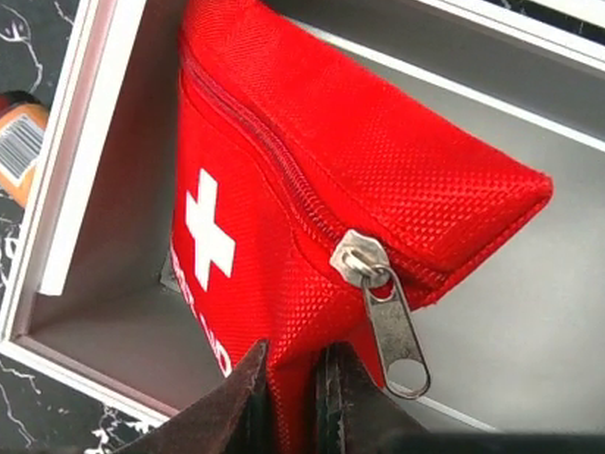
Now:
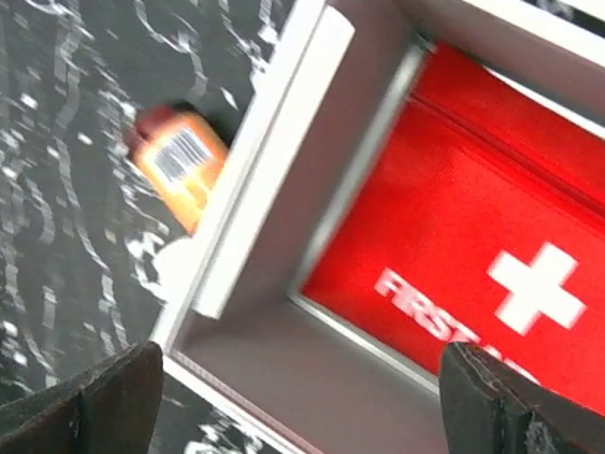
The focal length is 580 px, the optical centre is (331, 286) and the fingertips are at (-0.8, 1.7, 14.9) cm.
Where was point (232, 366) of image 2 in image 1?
[96, 350]
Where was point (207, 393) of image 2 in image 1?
[78, 382]
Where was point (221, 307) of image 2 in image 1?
[66, 286]
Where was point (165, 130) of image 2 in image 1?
[2, 123]
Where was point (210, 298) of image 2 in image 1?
[53, 279]
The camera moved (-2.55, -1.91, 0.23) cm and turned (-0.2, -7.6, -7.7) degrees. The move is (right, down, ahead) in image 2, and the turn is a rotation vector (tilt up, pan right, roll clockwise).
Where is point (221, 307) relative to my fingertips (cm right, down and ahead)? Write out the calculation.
Same point in image 1: (66, 286)
Lens distortion: small
Without the rotation = (66, 286) rotated by (0.2, 7.6, 7.7) degrees = (156, 255)
Parallax in x = 156 - 221 = -65 px
Pixels from centre = 156 - 331 = -175 px
Depth = (focal length · move right - pixels from centre · move ahead) / parallax = (580 · (-2.55) - (-175) · 0.23) / (-65) = (-1479 - (-40.25)) / (-65) = -1438.75 / (-65) = 22.1 cm
Right of the camera = (x - centre x) · depth / focal length = (221 - 331) · 22.1 / 580 = -4.2 cm
Down from the camera = (y - centre y) · depth / focal length = (307 - 286) · 22.1 / 580 = 0.8 cm
Offset = (right, down, depth) - fingertips = (-4.2, 0.8, 22.1) - (-0.8, 1.7, 14.9) = (-3.4, -0.9, 7.2) cm
Would closing now pinch that exact spot? no
